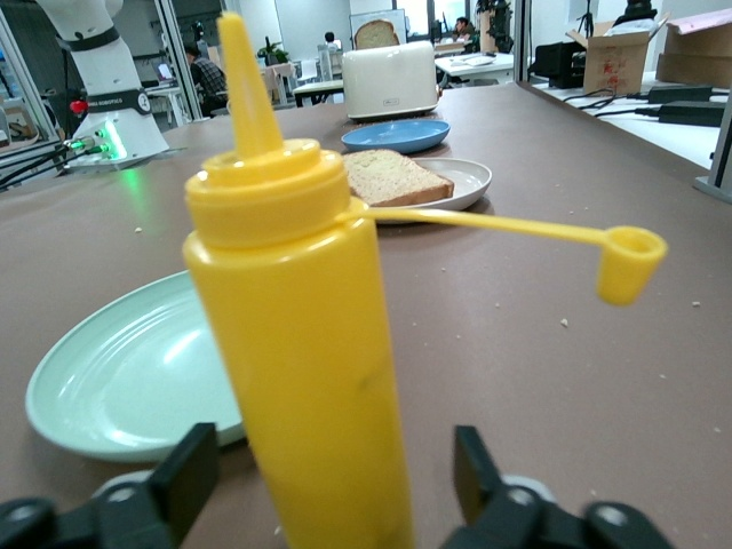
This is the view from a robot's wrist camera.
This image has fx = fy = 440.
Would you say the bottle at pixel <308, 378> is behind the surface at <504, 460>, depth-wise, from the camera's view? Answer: Nope
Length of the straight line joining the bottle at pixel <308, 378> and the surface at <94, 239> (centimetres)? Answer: 55.6 cm
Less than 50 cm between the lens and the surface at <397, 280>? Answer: Yep
